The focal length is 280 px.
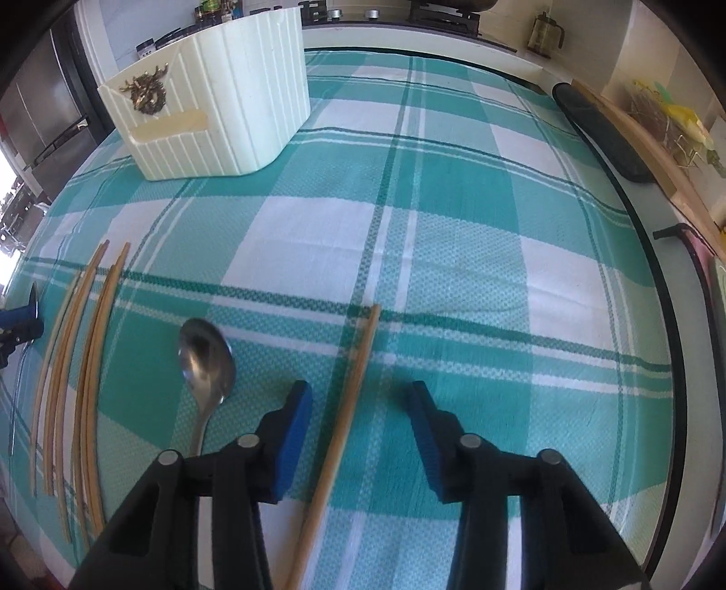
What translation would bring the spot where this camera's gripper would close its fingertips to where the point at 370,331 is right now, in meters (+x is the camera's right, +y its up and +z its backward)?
(0.005, 0.028, -0.006)

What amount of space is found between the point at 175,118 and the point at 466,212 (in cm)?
22.6

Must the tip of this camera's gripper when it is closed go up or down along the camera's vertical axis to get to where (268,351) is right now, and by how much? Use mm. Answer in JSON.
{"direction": "up", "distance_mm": 18}

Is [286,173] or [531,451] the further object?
[286,173]

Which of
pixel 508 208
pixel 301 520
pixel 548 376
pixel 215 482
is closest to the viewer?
pixel 215 482

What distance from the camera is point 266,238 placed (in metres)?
0.161

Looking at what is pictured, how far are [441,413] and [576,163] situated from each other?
33.3 cm

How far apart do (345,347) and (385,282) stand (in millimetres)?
41

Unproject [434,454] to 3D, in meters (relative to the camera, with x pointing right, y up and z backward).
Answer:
(0.022, -0.041, -0.073)

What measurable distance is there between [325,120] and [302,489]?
29.2cm

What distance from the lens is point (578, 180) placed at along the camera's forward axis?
7.79 inches

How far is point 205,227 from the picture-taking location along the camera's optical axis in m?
0.167

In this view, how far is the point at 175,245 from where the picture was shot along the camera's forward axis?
16.1cm

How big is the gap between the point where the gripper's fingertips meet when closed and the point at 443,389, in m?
0.040

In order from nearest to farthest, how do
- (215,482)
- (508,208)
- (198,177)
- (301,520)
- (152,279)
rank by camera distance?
(215,482), (301,520), (152,279), (508,208), (198,177)

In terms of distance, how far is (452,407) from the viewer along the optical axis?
12.0 centimetres

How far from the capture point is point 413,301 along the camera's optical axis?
143 millimetres

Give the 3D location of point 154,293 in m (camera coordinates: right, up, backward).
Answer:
(-0.132, 0.013, -0.146)

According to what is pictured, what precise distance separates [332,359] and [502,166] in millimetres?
213

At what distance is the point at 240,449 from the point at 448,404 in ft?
0.304

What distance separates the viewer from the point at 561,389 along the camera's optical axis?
0.392 ft

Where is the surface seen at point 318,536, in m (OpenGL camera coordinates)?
(-0.018, -0.100, -0.096)

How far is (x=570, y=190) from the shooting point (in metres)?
0.188

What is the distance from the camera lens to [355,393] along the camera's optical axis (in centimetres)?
12.4

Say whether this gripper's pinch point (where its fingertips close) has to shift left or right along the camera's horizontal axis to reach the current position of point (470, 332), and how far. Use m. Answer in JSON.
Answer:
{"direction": "right", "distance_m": 0.056}

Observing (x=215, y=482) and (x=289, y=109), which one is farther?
(x=289, y=109)

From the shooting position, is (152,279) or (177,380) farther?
(152,279)
